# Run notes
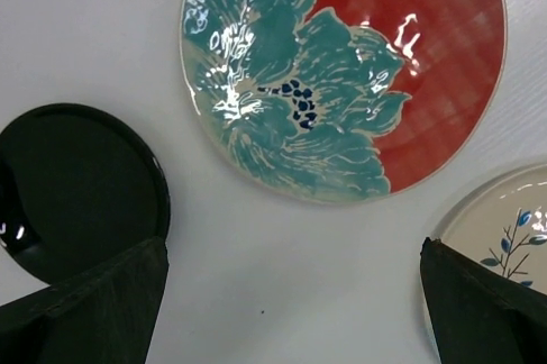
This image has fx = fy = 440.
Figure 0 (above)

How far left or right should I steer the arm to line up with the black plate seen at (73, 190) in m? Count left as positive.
+0.179
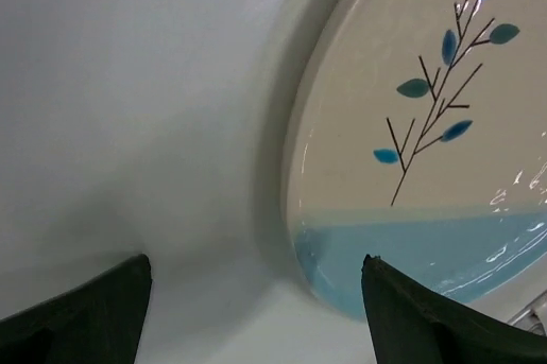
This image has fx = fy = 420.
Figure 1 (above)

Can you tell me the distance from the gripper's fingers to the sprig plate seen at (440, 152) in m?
0.091
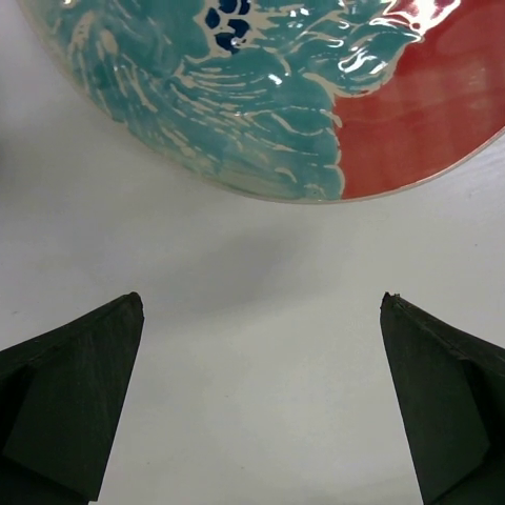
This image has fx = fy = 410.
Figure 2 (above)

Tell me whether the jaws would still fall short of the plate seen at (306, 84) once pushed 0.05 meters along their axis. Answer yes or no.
Yes
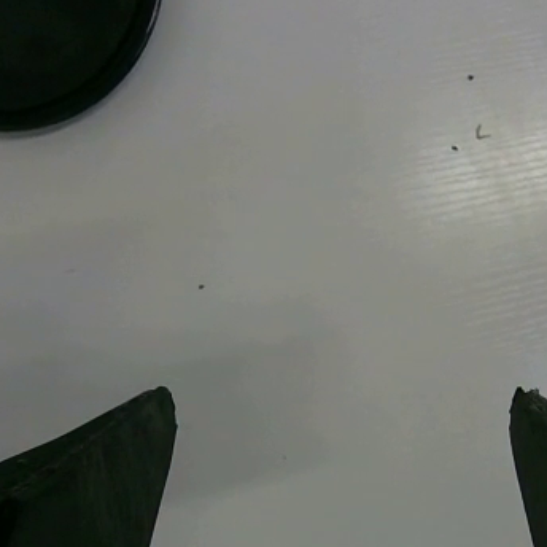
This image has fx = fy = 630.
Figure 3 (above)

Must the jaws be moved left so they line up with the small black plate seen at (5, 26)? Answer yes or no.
Yes
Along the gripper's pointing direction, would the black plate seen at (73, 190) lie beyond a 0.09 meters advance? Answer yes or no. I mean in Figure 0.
Yes
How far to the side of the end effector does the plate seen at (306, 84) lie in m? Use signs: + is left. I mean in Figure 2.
-0.019
